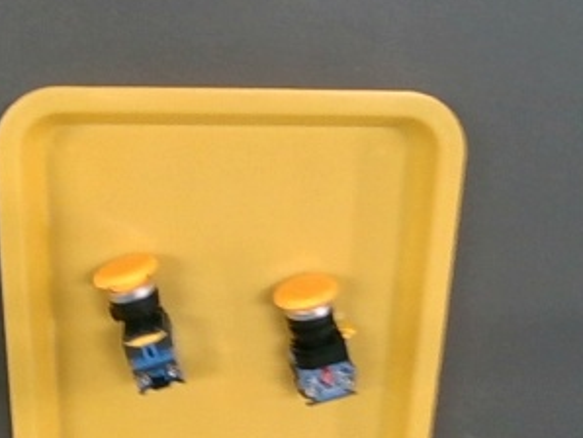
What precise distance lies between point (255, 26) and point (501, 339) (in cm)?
26.2

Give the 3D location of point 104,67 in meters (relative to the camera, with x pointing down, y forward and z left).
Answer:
(-0.088, 0.435, 0.108)

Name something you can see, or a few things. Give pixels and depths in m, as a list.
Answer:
- tray [231,169]: 0.461 m

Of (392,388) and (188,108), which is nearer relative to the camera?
(188,108)

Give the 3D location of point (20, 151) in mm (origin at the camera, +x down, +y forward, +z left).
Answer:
(-38, 406, 150)

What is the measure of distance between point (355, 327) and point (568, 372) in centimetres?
15.5

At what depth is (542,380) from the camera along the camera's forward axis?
0.536 m

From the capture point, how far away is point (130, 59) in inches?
17.17

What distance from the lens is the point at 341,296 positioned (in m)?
0.494

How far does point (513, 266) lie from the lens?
51.1cm

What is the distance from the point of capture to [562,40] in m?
0.479

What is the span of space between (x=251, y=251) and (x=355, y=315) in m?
0.082

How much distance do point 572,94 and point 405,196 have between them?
0.380 feet

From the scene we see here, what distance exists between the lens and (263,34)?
447 millimetres

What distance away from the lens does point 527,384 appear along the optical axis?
21.07 inches

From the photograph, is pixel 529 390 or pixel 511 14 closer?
pixel 511 14

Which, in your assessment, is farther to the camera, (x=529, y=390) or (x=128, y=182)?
(x=529, y=390)

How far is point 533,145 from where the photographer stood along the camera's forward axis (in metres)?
0.493
